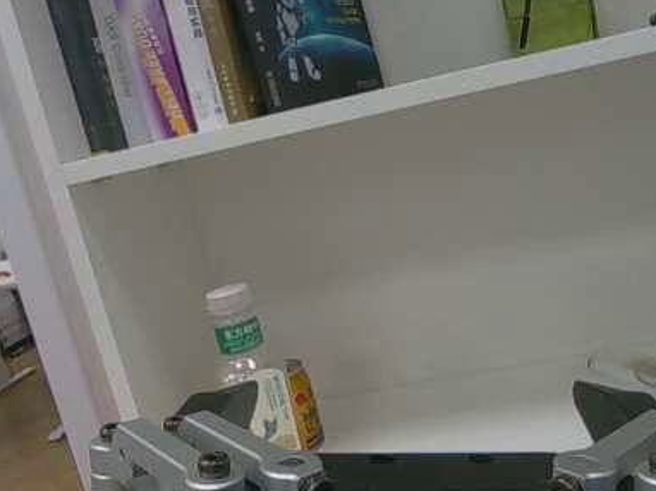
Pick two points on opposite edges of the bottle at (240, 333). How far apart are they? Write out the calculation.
True size ≈ 4.0 cm
Edge pixels: (215, 337), (261, 330)
Size in the image = sqrt((261 - 215)^2 + (337 - 330)^2) = 47 px
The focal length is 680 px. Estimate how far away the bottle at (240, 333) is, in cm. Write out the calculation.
Depth = focal length * true size / size in the image = 680 * 4.0 / 47 = 57.9 cm
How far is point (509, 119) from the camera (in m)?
0.74
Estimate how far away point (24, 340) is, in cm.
407.1
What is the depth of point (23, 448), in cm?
289.0
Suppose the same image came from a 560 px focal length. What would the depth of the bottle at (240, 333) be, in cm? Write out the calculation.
Depth = focal length * true size / size in the image = 560 * 4.0 / 47 = 47.7 cm
